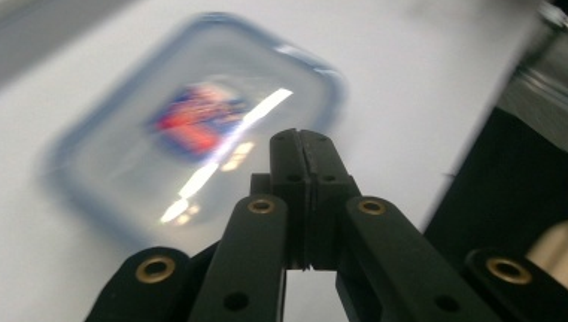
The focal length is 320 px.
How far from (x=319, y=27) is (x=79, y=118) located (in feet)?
0.586

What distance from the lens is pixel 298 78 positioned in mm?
226

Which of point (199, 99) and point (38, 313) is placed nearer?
point (38, 313)

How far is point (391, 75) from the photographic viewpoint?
237 millimetres

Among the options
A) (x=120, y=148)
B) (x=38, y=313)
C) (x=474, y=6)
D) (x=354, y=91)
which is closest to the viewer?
(x=38, y=313)

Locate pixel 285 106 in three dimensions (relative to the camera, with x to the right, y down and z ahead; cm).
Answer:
(0.1, -3.6, 21.4)

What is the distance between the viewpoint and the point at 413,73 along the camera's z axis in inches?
9.47

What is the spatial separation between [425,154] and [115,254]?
0.192 m

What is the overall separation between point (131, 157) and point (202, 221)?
0.057 m

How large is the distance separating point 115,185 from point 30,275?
57 mm

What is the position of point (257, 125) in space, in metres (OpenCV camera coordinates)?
(-0.017, -0.022, 0.205)

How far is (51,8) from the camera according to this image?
0.227m

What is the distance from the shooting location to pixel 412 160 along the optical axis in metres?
0.208

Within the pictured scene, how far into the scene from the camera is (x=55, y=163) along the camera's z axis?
179mm

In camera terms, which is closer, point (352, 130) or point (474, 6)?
point (352, 130)

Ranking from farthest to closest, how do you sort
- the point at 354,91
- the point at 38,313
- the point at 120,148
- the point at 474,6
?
the point at 474,6 > the point at 354,91 > the point at 120,148 > the point at 38,313

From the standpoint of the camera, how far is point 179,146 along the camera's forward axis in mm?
192

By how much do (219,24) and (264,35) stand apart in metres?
0.034

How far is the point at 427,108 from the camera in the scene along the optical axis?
0.228 meters

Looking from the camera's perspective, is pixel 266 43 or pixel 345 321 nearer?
pixel 345 321

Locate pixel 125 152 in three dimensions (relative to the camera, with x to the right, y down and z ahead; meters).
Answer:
(-0.092, -0.005, 0.186)

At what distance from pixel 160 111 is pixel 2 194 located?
0.309 feet

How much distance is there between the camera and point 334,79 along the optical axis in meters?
0.229
